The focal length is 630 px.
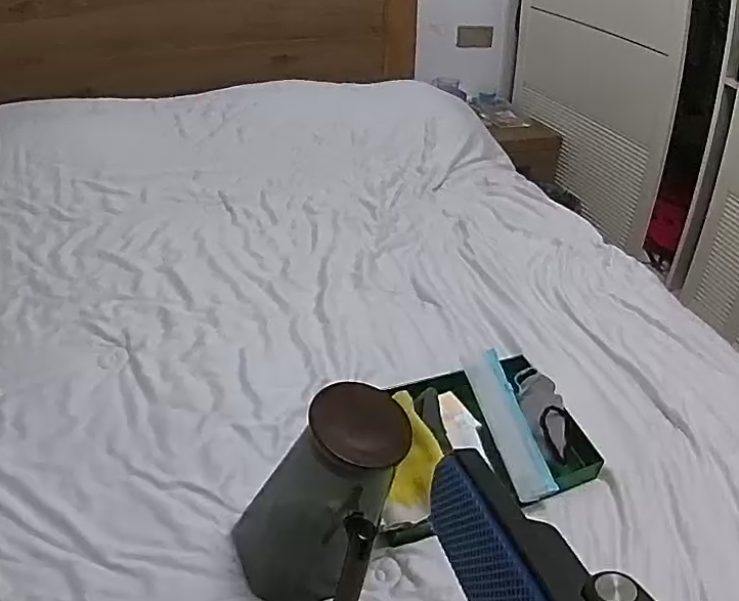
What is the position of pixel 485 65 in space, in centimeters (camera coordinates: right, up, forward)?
(48.6, 88.5, 230.0)

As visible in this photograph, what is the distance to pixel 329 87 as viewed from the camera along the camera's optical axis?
5.359 ft

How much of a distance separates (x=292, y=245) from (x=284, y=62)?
0.958 meters

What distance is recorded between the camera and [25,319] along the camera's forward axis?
2.882 feet

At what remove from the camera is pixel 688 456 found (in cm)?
79.1

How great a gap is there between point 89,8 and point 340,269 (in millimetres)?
1135

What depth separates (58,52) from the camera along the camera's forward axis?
154.2 centimetres

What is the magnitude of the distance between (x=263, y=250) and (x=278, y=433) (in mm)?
451

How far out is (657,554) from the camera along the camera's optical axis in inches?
26.12

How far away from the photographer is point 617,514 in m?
0.710

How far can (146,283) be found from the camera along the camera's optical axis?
39.30 inches

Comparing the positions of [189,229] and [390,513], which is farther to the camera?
[189,229]

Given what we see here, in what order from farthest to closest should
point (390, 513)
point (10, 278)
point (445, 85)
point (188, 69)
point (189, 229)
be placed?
point (445, 85) → point (188, 69) → point (189, 229) → point (10, 278) → point (390, 513)

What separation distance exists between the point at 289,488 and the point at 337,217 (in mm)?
771

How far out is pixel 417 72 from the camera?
218.4 cm

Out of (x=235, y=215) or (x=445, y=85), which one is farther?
(x=445, y=85)

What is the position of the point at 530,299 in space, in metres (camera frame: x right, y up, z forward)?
(0.281, 0.001, 1.066)

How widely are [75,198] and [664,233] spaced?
5.858 ft

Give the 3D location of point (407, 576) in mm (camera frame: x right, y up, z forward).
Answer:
(53, -286, 621)

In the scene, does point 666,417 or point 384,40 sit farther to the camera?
point 384,40

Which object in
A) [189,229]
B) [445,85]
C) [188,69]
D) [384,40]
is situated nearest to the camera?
[189,229]

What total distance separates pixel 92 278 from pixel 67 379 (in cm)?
25.7

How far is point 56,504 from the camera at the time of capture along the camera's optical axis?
61.5cm
